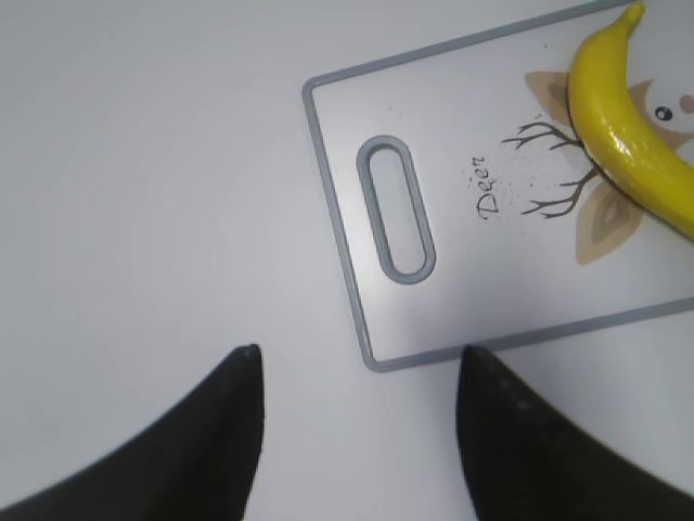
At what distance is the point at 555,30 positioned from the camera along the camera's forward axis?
0.374 m

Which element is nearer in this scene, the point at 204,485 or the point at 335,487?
the point at 204,485

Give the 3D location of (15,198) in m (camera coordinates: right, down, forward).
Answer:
(-0.264, -0.036, 0.423)

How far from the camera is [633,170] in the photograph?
33.2 cm

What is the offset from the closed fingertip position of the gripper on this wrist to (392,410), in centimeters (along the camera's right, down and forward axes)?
(2.8, 8.6, 25.9)

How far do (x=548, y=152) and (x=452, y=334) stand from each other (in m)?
0.142

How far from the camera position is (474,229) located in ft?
1.224

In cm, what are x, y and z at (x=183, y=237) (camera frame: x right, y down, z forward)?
(-12.6, -0.5, 40.5)

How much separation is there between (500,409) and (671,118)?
35.0 centimetres

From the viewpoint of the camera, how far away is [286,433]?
0.386 metres

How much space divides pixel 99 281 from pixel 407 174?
24.8 centimetres

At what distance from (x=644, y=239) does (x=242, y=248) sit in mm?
281

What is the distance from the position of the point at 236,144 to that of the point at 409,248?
0.498ft

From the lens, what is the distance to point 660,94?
0.364m

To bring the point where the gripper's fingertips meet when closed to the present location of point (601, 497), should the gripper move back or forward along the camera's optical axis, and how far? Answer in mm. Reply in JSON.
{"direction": "back", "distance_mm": 54}

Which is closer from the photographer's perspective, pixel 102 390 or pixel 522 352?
pixel 522 352

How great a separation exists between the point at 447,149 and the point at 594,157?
96mm

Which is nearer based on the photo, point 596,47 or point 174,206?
point 596,47

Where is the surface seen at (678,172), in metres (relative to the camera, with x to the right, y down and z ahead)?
(0.199, -0.044, 0.327)

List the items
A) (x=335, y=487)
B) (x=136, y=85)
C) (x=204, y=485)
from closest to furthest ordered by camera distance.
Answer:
(x=204, y=485), (x=335, y=487), (x=136, y=85)

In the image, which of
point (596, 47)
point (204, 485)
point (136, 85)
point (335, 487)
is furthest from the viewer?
point (136, 85)

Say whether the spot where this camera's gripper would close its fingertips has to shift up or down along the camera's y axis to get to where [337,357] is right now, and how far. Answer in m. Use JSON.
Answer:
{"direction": "down", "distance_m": 0.050}

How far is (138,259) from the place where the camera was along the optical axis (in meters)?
0.408

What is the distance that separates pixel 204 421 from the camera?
8.5 centimetres

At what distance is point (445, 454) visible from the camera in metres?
0.373

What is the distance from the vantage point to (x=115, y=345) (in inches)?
15.99

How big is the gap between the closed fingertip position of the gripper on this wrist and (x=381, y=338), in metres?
0.260
